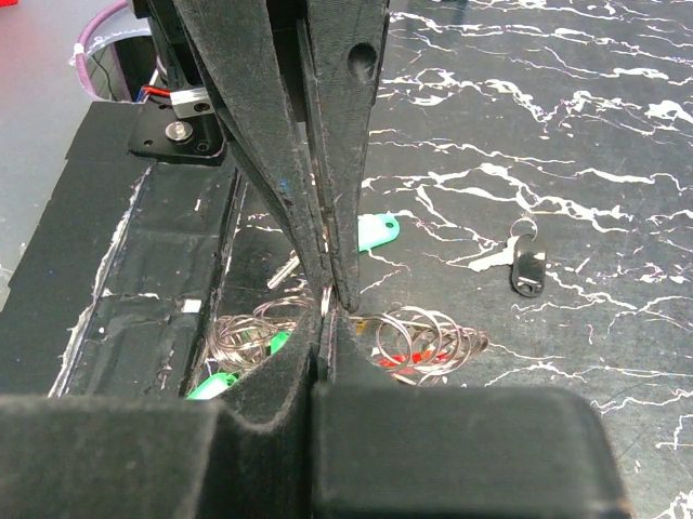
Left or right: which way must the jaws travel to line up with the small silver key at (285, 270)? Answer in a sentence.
Compared with the jaws, the small silver key at (285, 270) is off to the left.
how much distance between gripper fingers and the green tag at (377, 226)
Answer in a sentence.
The green tag at (377, 226) sits 0.182 metres from the gripper's fingertips.
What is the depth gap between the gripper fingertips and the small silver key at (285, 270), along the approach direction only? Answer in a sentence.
The forward distance from the fingertips along the gripper's pointing direction to the small silver key at (285, 270) is 0.109 metres.
